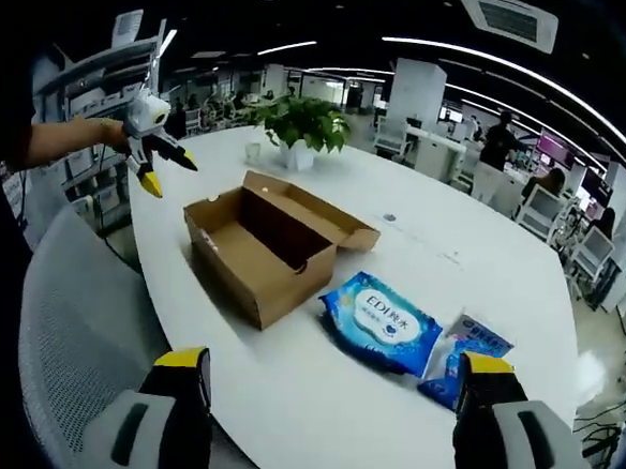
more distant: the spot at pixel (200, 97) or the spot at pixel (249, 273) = spot at pixel (200, 97)
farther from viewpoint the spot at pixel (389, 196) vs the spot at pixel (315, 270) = spot at pixel (389, 196)
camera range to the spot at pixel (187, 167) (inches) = 15
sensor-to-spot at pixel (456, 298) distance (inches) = 15
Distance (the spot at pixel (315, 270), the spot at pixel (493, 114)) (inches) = 263
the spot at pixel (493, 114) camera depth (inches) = 152
